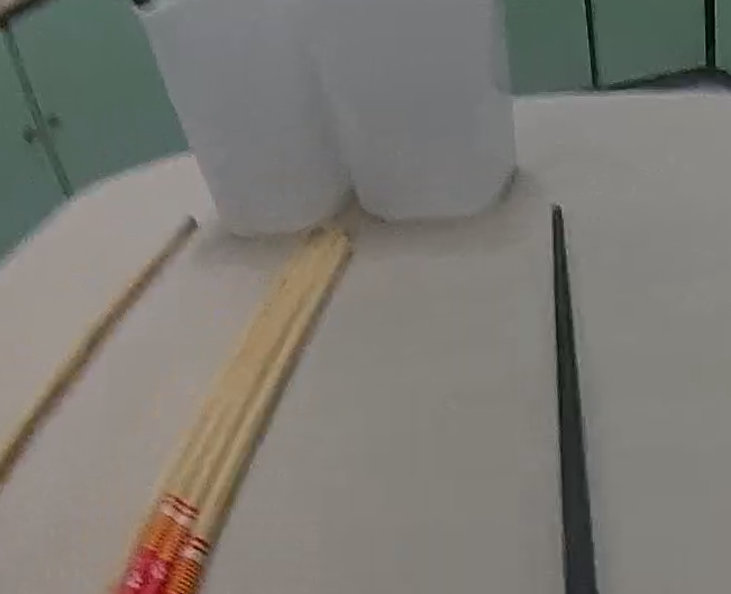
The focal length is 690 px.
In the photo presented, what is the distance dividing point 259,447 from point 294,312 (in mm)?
66

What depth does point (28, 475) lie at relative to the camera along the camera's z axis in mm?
233

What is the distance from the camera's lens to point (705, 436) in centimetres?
15.0

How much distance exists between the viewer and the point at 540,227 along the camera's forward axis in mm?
260

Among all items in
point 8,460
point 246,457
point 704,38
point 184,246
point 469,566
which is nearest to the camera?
point 469,566

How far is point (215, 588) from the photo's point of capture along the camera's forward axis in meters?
0.159

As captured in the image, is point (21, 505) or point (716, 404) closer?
point (716, 404)

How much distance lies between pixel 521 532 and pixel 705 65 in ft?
7.174

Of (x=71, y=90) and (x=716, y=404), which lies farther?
(x=71, y=90)

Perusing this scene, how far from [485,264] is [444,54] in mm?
82

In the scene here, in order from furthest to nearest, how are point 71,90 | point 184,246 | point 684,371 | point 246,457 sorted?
point 71,90, point 184,246, point 246,457, point 684,371

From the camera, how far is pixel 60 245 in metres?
0.449

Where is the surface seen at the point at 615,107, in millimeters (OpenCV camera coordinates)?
(133, -113, 366)

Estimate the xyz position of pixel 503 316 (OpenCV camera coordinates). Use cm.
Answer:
(4.4, 0.6, 21.6)

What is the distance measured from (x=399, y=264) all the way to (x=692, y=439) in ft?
0.459

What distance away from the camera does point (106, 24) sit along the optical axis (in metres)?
1.425

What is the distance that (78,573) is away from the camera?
18.1 cm

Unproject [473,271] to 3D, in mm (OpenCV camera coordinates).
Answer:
(38, -9, 245)

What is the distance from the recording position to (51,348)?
316mm

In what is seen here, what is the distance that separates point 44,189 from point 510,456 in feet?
5.356

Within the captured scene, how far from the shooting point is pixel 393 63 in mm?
256

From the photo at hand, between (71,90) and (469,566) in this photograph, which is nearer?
(469,566)

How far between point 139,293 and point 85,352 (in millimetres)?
42
